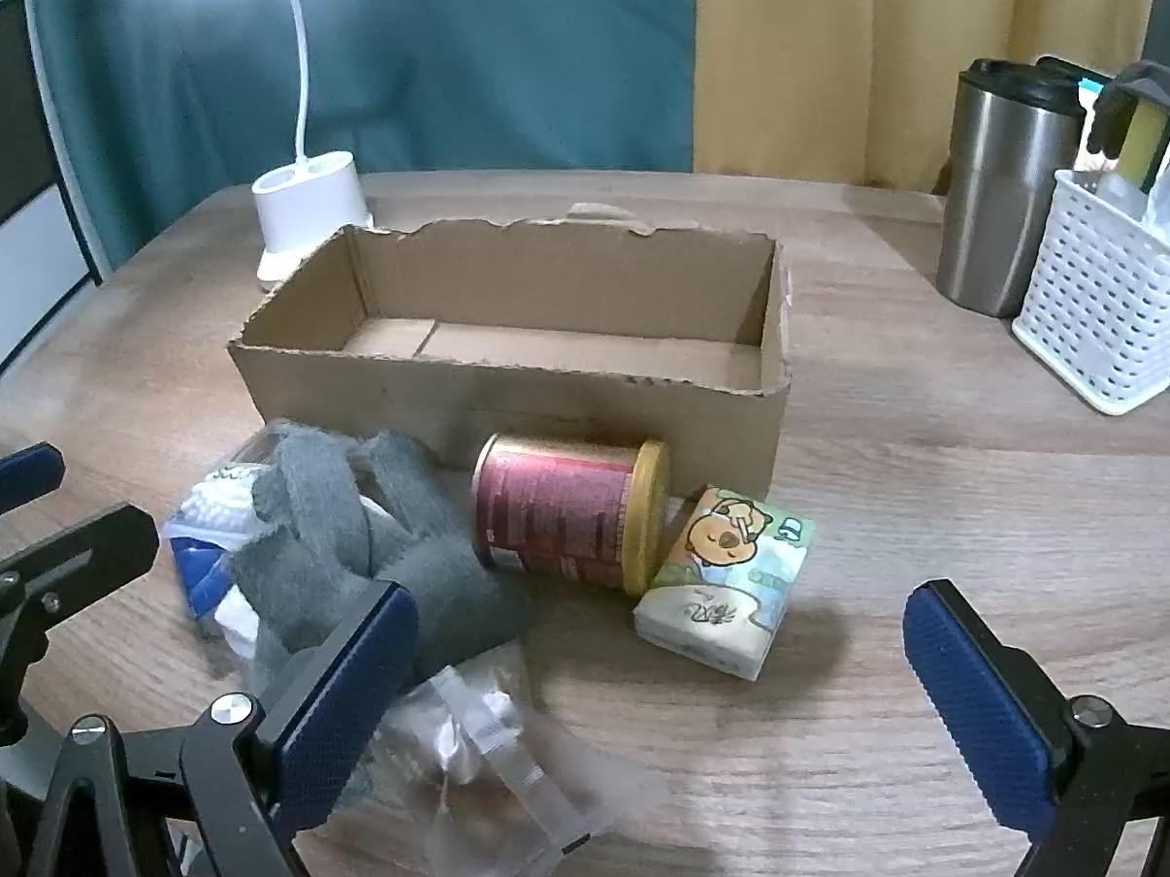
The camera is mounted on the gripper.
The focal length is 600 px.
1. Does the red can at [568, 508] have to move farther from or closer to the camera to get to the torn brown cardboard box at [444, 333]?
Farther.
2. From the camera's point of view, does the cartoon bear at [725, 535] need to move closer or farther to get to the torn brown cardboard box at [444, 333]?
Farther.
3. Moving the cartoon bear at [725, 535] toward the torn brown cardboard box at [444, 333]: is that a move to the left or to the right in this view?
Left.
4. Image-space vertical direction of the torn brown cardboard box at [444, 333] relative to the cartoon bear at [725, 535]: up or down?
Up.
